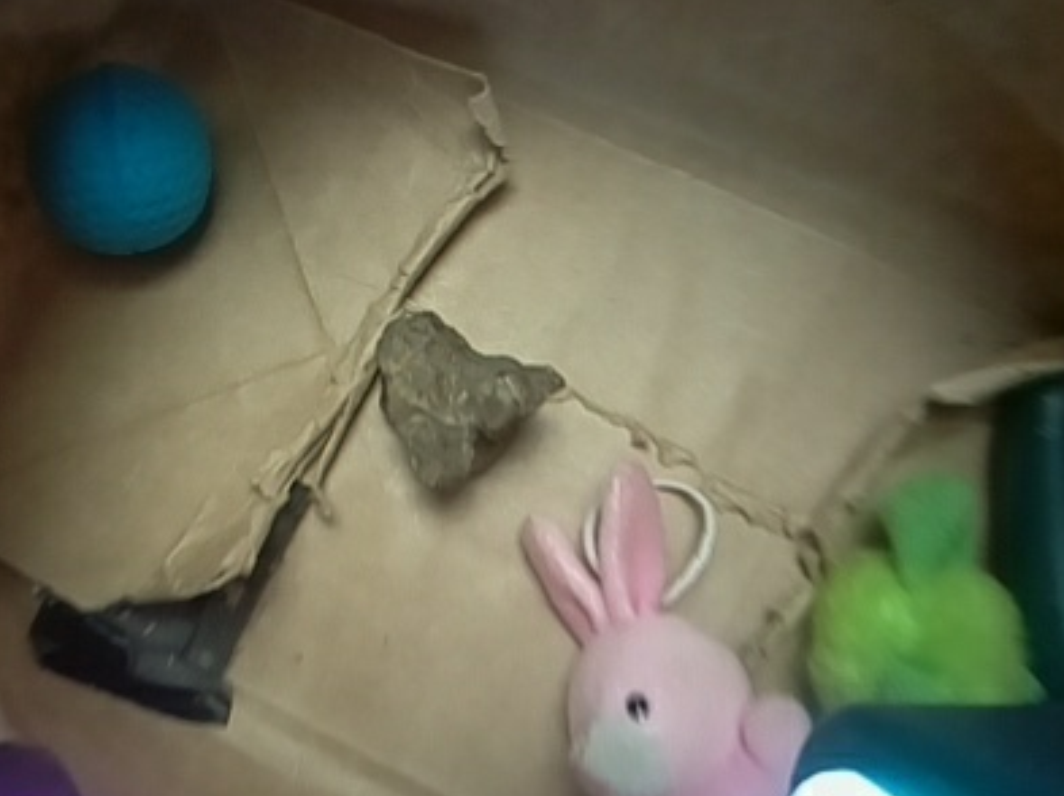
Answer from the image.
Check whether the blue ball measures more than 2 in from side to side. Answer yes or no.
no

